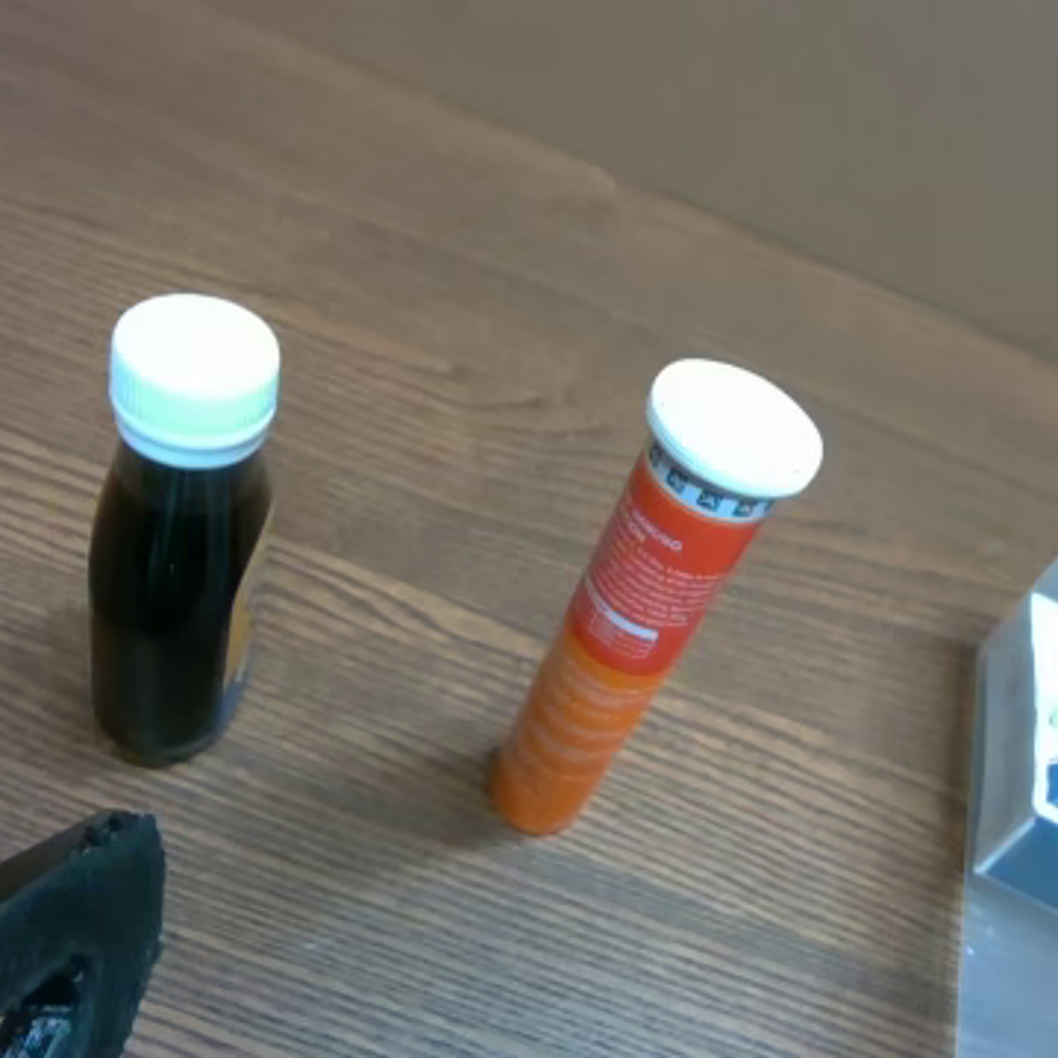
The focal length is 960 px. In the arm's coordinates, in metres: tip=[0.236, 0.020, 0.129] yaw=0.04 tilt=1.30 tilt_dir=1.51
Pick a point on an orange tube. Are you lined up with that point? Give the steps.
Orange tube: at (712, 474)
Spot straight below the gripper: below the picture
Error right in the picture: about 0.020 m
Error up in the picture: about 0.078 m
Picture right, in the arm's axes = (cos(yaw), sin(yaw)) = (cos(0.04), sin(0.04)) = (0.999, 0.040)
Picture up, in the arm's axes = (-sin(yaw), cos(yaw)) = (-0.040, 0.999)
Move = error right * picture right + error up * picture up = 0.020 * (0.999, 0.040) + 0.078 * (-0.040, 0.999) = (0.017, 0.079) m
Target = tip + move = (0.236, 0.020) + (0.017, 0.079) = (0.253, 0.099) m
Length of the move = sqrt(0.017^2 + 0.079^2) = 0.081 m
Lined up (within 0.02 m)? 0.081 >= 0.02, so no
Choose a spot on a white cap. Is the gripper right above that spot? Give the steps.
White cap: at (189, 348)
Spot straight below the gripper: below the picture
Error right in the picture: about -0.071 m
Error up in the picture: about 0.102 m
Picture right, in the arm's axes = (cos(yaw), sin(yaw)) = (cos(0.04), sin(0.04)) = (0.999, 0.040)
Picture up, in the arm's axes = (-sin(yaw), cos(yaw)) = (-0.040, 0.999)
Move = error right * picture right + error up * picture up = -0.071 * (0.999, 0.040) + 0.102 * (-0.040, 0.999) = (-0.075, 0.099) m
Target = tip + move = (0.236, 0.020) + (-0.075, 0.099) = (0.161, 0.119) m
Length of the move = sqrt((-0.075)^2 + 0.099^2) = 0.124 m
Lined up (within 0.02 m)? 0.124 >= 0.02, so no
